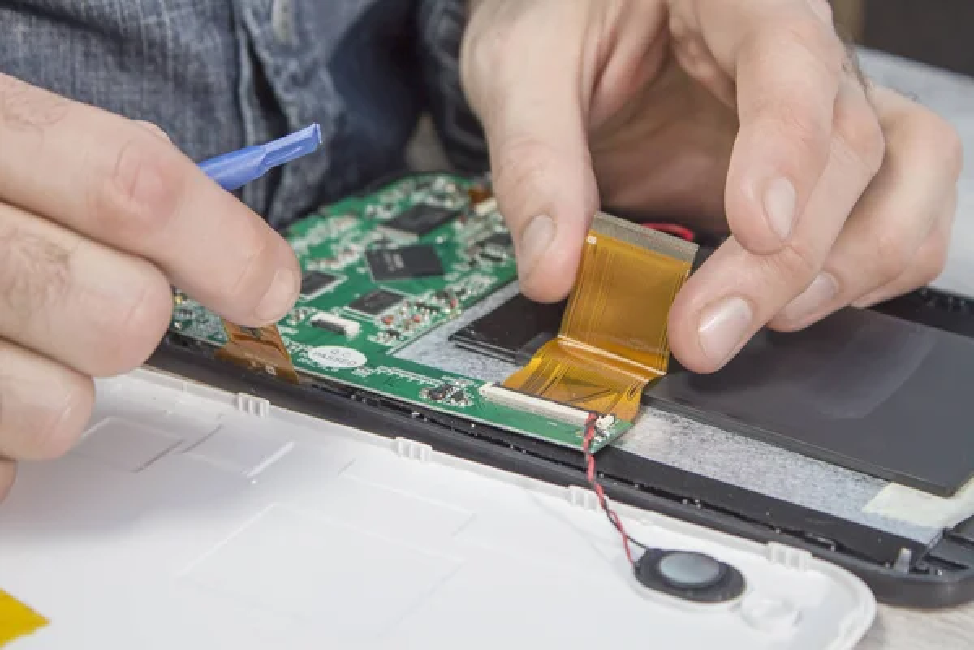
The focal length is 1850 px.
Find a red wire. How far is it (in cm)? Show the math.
Pixel: (598, 486)
Opposite edges: (590, 413), (630, 563)
Size in pixels = sqrt((630 - 590)^2 + (563 - 413)^2) = 155 px
Physical size ≈ 3.3 cm
Distance = focal length * physical size / size in pixels = 1850 * 3.3 / 155 = 39.4 cm
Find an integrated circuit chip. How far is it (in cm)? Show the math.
Pixel: (405, 262)
Opposite edges: (366, 260), (442, 262)
Size in pixels = sqrt((442 - 366)^2 + (262 - 260)^2) = 76 px
Physical size ≈ 2.0 cm
Distance = focal length * physical size / size in pixels = 1850 * 2.0 / 76 = 48.7 cm
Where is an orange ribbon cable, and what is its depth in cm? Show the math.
Pixel: (612, 320)
Opposite edges: (570, 405), (656, 231)
Size in pixels = sqrt((656 - 570)^2 + (405 - 231)^2) = 194 px
Physical size ≈ 4.4 cm
Distance = focal length * physical size / size in pixels = 1850 * 4.4 / 194 = 42.0 cm
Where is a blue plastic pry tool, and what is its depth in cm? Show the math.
Pixel: (260, 158)
Opposite edges: (210, 176), (320, 135)
Size in pixels = sqrt((320 - 210)^2 + (176 - 135)^2) = 117 px
Physical size ≈ 2.4 cm
Distance = focal length * physical size / size in pixels = 1850 * 2.4 / 117 = 37.9 cm
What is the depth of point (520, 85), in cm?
47.3
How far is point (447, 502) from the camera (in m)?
0.380
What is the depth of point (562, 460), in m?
0.388
